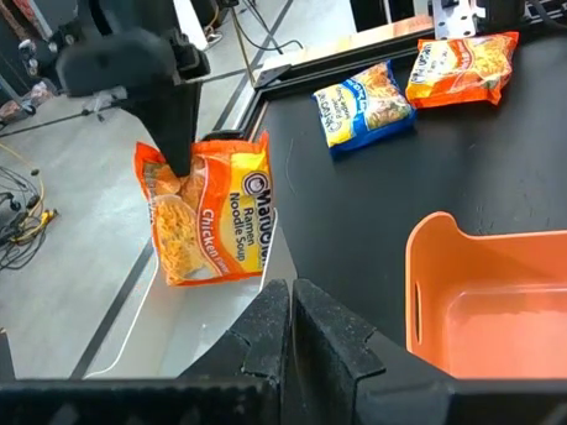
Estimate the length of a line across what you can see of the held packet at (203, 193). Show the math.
Real size ≈ 12.3 cm
Endpoints: (200, 140), (210, 282)
Size in the image = √((210 - 200)² + (282 - 140)²) = 142 px
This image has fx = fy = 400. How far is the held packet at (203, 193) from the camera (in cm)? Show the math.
Depth = focal length · real size / size in the image = 400 · 12.3 / 142 = 34.6 cm
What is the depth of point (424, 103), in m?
0.488
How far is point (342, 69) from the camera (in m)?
0.642
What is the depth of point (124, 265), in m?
2.048
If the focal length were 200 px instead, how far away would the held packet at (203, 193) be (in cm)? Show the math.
Depth = focal length · real size / size in the image = 200 · 12.3 / 142 = 17.3 cm
